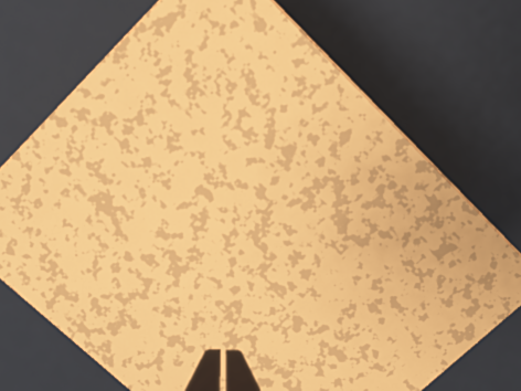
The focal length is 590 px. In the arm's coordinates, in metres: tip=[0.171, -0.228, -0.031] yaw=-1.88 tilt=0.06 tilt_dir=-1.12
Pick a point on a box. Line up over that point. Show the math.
Box: pixel (241, 211)
Where the gripper would land: (214, 217)
Error right in the image ≈ 0.008 m
Error up in the image ≈ 0.001 m
Image right, in the arm's axes = (cos(yaw), sin(yaw)) = (cos(-1.88), sin(-1.88)) = (-0.304, -0.953)
Image up, in the arm's axes = (-sin(yaw), cos(yaw)) = (0.953, -0.304)
Move = error right × image right + error up × image up = 0.008 × (-0.304, -0.953) + 0.001 × (0.953, -0.304) = (-0.001, -0.008) m
New position = tip + move = (0.171, -0.228) + (-0.001, -0.008) = (0.170, -0.236) m
Distance to move = √((-0.001)² + (-0.008)²) = 0.008 m
Lined up already (within 0.02 m)? 0.008 < 0.02, so yes
